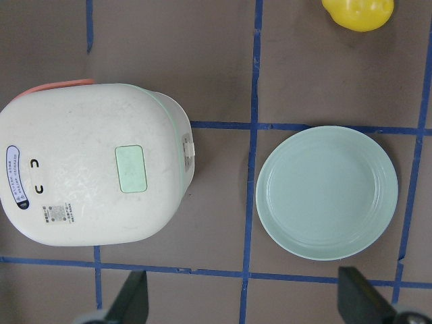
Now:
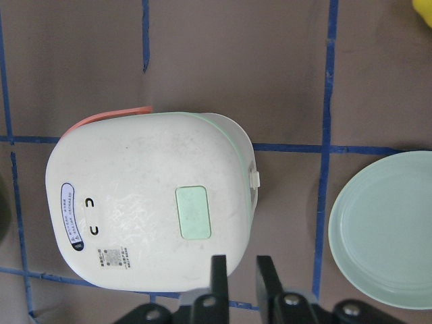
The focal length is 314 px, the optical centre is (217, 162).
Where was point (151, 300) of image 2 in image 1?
[96, 272]
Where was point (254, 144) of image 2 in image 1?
[192, 121]
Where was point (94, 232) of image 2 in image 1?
[39, 191]
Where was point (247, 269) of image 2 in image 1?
[187, 234]
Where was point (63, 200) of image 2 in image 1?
[9, 162]
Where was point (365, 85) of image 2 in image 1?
[285, 70]
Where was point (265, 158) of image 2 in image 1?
[202, 135]
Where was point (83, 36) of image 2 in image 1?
[26, 15]
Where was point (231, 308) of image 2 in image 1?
[172, 273]
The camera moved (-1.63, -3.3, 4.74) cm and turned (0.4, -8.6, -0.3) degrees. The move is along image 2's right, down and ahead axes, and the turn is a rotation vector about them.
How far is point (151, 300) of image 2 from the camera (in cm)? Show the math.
Same point in image 1: (96, 272)
Lens distortion: small
Without the rotation = (96, 272) rotated by (-0.4, 8.6, 0.3) degrees = (147, 269)
Shift in y = 269 − 300 = -31 px
Pixels from centre = 269 − 162 = 107 px
Depth = (focal length × move down − pixels from centre × move ahead) / shift = (314 × (-3.3) − 107 × 4.74) / (-31) = (-1036.2 − 507.18) / (-31) = -1543.38 / (-31) = 49.8 cm
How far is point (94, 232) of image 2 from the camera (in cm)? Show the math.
Same point in image 1: (39, 191)
Lens distortion: small
Without the rotation = (39, 191) rotated by (-0.4, 8.6, 0.3) degrees = (97, 190)
Shift in y = 190 − 232 = -42 px
Pixels from centre = 190 − 162 = 28 px
Depth = (focal length × move down − pixels from centre × move ahead) / shift = (314 × (-3.3) − 28 × 4.74) / (-42) = (-1036.2 − 132.72) / (-42) = -1168.92 / (-42) = 27.8 cm
